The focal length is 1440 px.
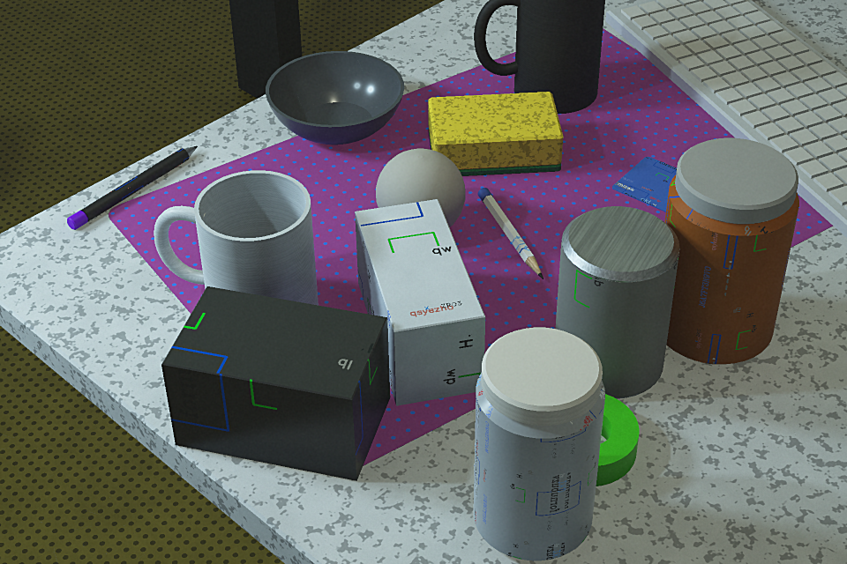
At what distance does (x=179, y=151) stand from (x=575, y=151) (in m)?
0.319

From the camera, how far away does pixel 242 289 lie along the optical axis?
0.960 meters

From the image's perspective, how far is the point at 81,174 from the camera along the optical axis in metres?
2.678

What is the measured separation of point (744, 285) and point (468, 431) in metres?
0.200

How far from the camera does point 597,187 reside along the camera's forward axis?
113.0cm

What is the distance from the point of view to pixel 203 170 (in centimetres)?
115.2

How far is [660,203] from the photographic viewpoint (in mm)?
1113

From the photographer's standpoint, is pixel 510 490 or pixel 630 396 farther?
pixel 630 396

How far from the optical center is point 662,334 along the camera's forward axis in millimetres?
929

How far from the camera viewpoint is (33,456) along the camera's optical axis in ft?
7.024

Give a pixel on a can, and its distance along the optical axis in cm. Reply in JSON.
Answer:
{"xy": [619, 293], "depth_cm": 88.8}

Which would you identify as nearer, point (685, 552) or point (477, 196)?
point (685, 552)

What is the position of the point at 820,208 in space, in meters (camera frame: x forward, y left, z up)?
(1.097, -0.302, 0.056)

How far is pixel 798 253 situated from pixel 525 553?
1.186ft

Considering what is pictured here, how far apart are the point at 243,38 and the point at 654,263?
201.9 cm

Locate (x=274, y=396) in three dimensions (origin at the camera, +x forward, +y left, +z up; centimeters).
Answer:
(86.9, 9.0, -6.9)

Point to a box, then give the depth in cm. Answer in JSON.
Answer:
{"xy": [279, 382], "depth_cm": 86.4}

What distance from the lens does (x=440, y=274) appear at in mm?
947

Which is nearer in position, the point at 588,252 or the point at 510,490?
the point at 510,490
